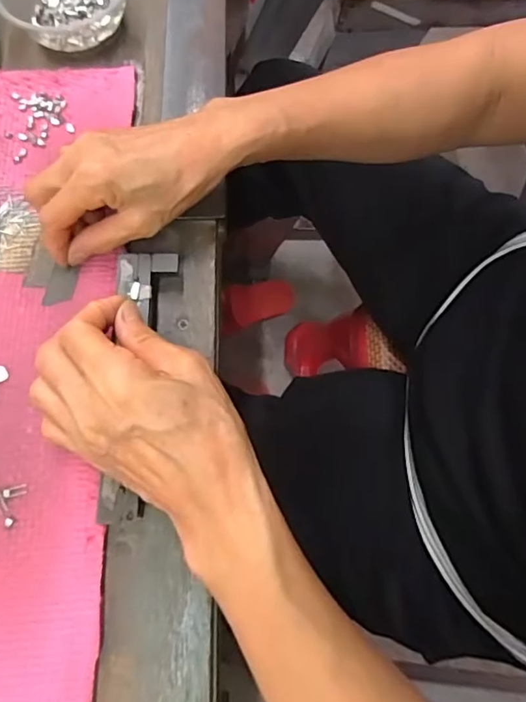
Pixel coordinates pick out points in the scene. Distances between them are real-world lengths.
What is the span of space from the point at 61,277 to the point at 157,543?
170 millimetres

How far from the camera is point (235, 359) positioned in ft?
3.36

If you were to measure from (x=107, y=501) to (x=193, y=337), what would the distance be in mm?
106

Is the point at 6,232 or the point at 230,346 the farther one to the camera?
the point at 230,346

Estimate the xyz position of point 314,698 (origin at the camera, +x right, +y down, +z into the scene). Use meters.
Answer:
(0.019, 0.139, 0.268)

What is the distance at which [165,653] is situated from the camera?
0.32 metres

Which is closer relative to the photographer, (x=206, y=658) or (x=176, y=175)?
(x=176, y=175)

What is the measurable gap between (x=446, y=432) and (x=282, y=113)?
26.4 cm

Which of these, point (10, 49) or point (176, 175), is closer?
point (176, 175)

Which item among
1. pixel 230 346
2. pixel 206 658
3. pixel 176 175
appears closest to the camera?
pixel 176 175

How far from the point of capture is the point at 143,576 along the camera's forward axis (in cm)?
32.7

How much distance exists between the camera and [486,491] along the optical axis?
1.210ft

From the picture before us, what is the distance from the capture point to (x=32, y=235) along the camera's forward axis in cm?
33.7

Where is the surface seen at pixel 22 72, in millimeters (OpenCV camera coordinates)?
(-189, -216, 349)

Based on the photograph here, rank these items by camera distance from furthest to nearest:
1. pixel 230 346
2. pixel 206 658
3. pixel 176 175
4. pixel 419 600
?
pixel 230 346 → pixel 419 600 → pixel 206 658 → pixel 176 175

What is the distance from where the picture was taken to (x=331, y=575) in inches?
18.95

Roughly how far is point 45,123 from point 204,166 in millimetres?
152

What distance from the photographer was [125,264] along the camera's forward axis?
0.32 meters

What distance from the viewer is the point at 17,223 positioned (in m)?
0.34

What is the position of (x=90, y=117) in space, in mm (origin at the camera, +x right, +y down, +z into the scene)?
(-132, -177, 350)

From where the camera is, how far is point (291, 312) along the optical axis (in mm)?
1048

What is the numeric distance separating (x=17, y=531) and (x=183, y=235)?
20.1 centimetres

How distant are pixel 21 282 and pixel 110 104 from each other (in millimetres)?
149
